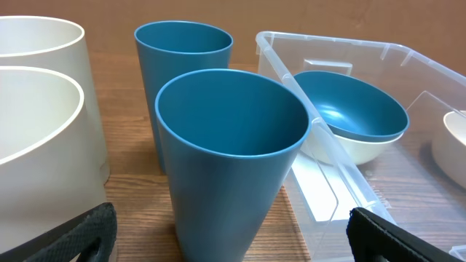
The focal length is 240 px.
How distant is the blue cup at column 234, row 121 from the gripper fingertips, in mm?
112 millimetres.

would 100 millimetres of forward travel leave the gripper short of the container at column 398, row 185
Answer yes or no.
Yes.

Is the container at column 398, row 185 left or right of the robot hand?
Right.

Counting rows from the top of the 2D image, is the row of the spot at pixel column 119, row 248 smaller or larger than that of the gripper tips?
Larger.

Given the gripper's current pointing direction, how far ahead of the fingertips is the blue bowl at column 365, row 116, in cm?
27.2 centimetres.

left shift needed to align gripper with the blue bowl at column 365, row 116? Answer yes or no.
No.

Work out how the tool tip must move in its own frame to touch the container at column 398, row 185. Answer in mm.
Right 234 millimetres, down 144 millimetres, forward 195 millimetres.

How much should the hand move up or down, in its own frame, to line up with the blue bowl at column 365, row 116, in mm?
Down 68 millimetres.

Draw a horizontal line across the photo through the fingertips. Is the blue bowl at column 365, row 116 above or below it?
Above.

